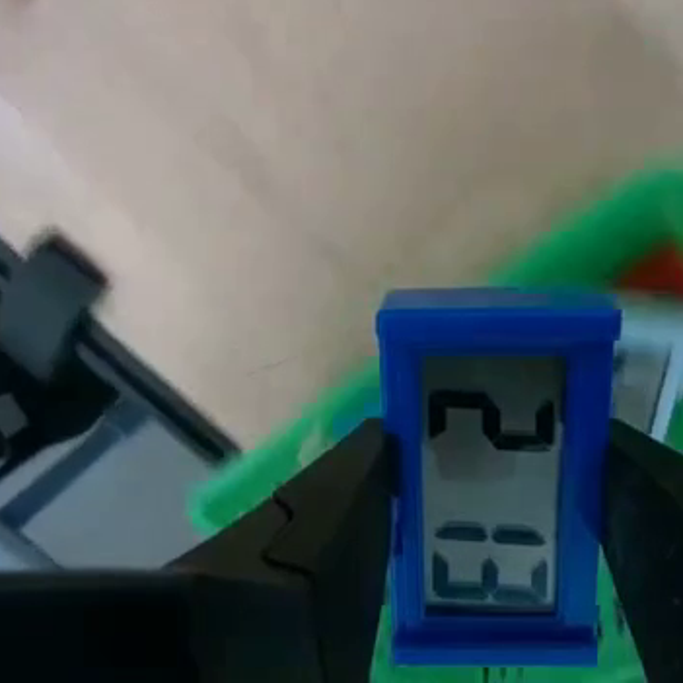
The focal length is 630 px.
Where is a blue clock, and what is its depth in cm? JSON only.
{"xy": [493, 353], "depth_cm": 9.2}
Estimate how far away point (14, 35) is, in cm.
17.6
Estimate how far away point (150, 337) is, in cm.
22.1
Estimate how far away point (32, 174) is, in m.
0.20
